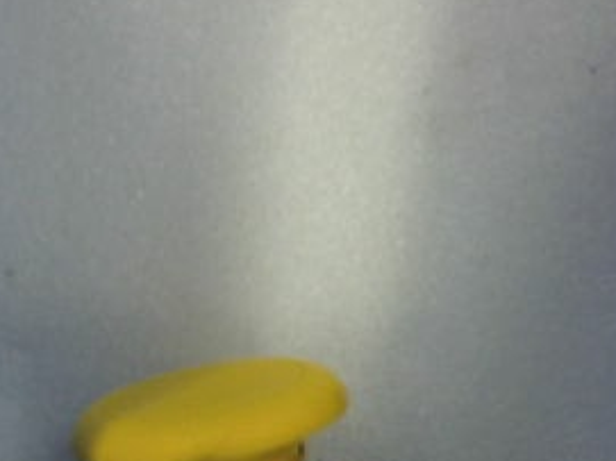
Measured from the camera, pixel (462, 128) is 17.0 cm away.
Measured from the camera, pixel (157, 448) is 13.4 cm away.
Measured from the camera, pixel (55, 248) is 16.5 cm away.
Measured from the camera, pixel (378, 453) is 17.0 cm away.
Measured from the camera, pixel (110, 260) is 16.6 cm away.
